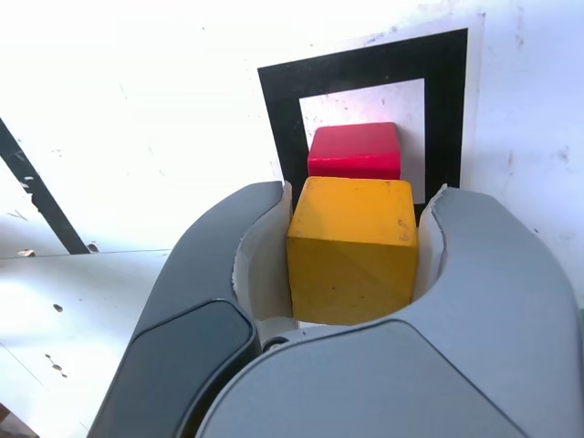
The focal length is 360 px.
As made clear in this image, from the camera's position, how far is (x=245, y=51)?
0.175 m

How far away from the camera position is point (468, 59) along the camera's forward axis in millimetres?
161

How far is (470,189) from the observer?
0.196 meters

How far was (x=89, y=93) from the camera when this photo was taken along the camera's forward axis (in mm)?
202

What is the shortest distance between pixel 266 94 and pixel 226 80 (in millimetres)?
22

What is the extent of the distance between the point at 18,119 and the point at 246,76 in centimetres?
15.3

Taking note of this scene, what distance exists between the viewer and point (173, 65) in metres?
0.185

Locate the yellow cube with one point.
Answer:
(353,252)

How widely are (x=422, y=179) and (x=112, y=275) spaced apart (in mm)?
248

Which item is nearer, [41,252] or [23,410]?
[41,252]

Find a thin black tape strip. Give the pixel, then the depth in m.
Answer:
(36, 196), 0.255 m

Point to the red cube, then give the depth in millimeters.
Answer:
(355,151), 161 millimeters

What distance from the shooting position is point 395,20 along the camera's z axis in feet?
0.516

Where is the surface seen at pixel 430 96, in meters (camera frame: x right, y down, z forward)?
(0.069, -0.060, 0.173)

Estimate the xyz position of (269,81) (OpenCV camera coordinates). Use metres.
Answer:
(-0.010, -0.071, 0.182)

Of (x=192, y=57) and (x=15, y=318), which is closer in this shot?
(x=192, y=57)

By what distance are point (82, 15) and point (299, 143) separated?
12.8 cm

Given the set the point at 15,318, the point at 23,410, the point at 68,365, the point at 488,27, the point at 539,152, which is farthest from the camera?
the point at 23,410

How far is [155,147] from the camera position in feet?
0.705

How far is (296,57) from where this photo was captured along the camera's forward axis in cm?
17.3
